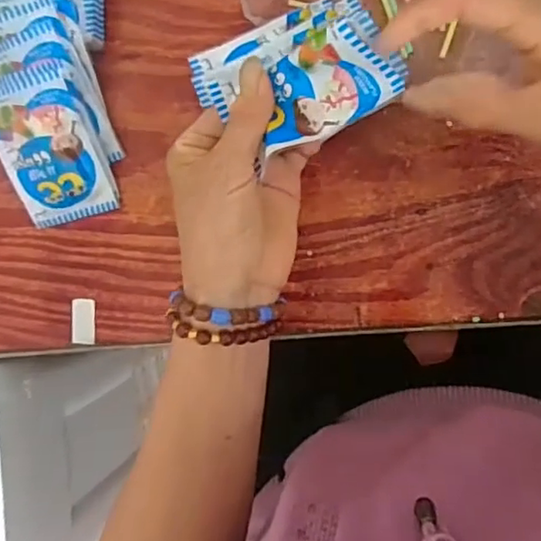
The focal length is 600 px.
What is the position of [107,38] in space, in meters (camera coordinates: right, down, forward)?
(-0.118, -0.170, 0.427)

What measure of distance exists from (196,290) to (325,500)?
120mm

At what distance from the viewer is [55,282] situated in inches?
18.03

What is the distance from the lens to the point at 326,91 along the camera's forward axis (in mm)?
273

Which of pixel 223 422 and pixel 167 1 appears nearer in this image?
pixel 223 422

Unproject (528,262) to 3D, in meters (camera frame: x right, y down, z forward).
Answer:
(0.170, -0.006, 0.386)

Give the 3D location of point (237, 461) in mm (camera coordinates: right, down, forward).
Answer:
(-17, 101, 348)

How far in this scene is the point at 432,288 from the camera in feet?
1.316

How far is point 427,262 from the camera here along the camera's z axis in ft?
1.312

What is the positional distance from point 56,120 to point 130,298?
137mm

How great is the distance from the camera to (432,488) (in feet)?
1.004

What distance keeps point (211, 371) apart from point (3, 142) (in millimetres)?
233

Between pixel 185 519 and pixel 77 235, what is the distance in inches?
8.47

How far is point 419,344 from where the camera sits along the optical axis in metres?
0.580

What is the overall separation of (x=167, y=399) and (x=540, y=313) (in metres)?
0.240

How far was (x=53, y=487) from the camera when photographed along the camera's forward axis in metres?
0.530

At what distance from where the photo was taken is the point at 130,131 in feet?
1.431

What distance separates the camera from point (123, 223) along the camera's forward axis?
1.455ft

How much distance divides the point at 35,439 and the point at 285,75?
0.371 m
